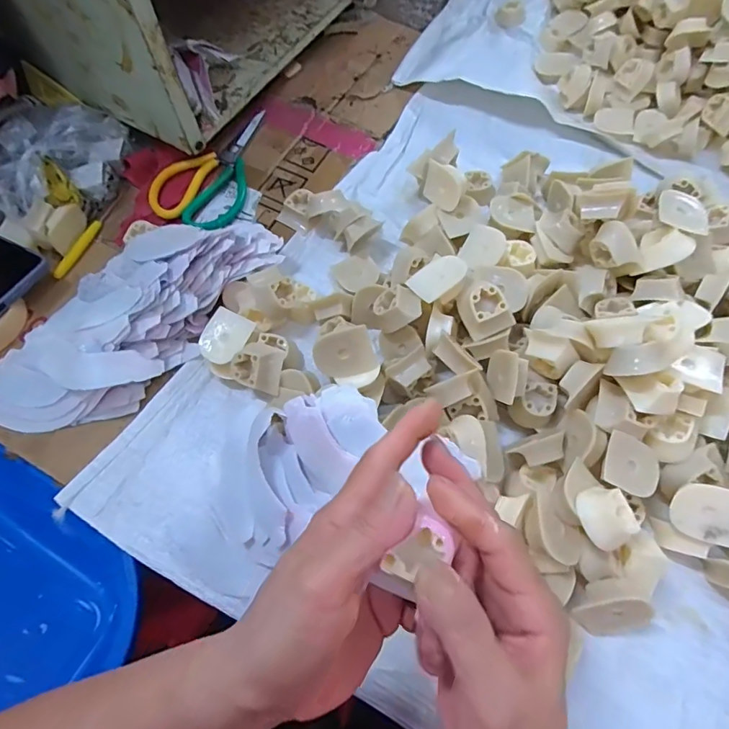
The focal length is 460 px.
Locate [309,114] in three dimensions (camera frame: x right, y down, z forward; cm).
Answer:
(-7.1, -32.1, 59.3)

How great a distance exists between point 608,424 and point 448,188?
26.9 cm

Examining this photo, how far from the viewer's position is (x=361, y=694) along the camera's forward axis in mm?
333

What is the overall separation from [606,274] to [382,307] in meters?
0.21

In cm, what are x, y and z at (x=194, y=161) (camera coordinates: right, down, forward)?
(-20.0, -23.8, 54.2)

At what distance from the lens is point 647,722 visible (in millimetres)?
326

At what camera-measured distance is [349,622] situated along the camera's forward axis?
193 mm

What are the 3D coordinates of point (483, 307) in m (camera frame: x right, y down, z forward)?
(0.105, -0.050, 0.407)

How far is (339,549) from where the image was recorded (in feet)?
0.64

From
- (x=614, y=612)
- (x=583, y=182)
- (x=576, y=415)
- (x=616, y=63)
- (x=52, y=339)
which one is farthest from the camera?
(x=616, y=63)

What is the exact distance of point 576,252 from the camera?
47.5cm

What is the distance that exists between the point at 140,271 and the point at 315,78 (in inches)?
14.63

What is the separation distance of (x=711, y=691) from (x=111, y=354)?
533 millimetres

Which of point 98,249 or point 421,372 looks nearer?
point 421,372

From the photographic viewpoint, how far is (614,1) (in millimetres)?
576

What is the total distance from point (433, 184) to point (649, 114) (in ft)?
1.05

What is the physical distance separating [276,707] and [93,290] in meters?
0.41

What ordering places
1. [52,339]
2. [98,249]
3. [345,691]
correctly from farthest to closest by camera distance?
1. [98,249]
2. [52,339]
3. [345,691]

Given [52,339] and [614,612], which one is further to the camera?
[52,339]

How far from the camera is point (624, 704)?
331 millimetres

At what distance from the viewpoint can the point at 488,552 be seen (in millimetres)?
210

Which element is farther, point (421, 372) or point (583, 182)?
point (583, 182)

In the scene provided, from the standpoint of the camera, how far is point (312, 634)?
0.608ft
